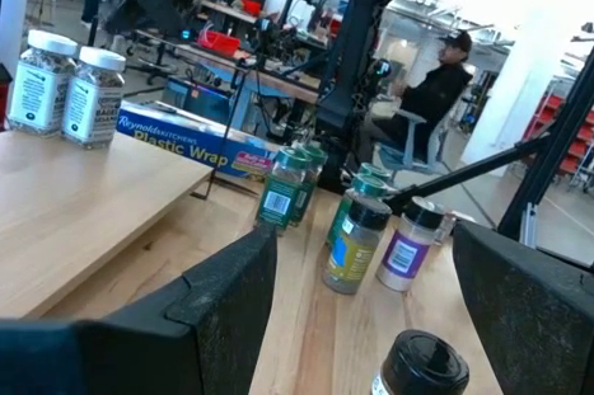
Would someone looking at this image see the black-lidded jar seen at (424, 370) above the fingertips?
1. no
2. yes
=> 1. no
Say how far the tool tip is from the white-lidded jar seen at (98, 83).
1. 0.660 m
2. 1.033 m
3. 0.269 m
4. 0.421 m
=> 4. 0.421 m
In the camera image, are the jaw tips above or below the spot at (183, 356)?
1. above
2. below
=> 1. above
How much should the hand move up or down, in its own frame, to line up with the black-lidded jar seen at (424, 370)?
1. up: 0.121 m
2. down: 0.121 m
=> 2. down: 0.121 m
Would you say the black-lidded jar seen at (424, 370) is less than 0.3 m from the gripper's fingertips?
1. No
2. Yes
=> 2. Yes
